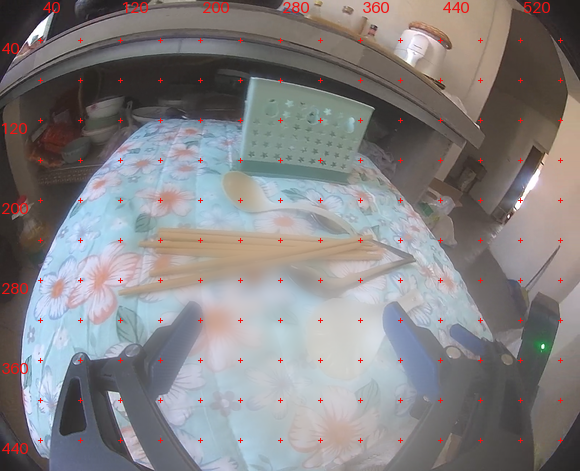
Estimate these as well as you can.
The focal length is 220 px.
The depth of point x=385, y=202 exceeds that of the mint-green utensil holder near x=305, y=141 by three inches.
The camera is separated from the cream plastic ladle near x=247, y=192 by ten inches.
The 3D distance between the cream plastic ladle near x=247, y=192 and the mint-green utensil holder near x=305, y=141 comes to five inches.
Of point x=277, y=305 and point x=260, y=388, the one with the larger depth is point x=277, y=305.
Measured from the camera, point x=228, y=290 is six inches away.
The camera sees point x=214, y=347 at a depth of five inches.
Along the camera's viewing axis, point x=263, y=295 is seven inches out.
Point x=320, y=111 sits ten inches from the camera.
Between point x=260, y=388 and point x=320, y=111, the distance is twelve inches.
